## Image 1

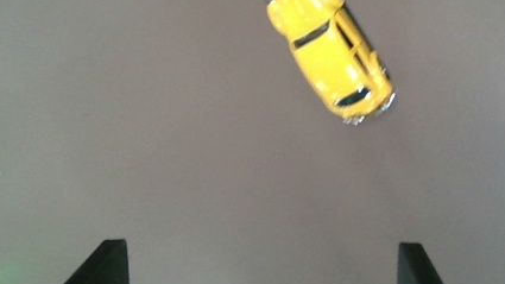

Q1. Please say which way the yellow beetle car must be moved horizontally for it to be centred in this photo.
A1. left

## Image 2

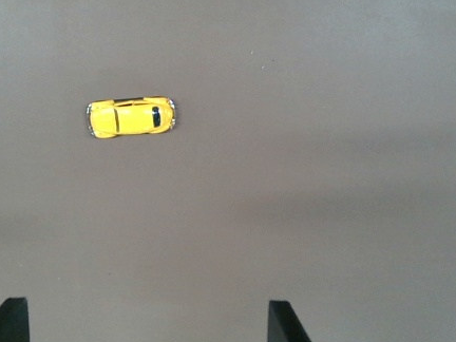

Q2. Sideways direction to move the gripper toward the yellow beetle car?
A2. left

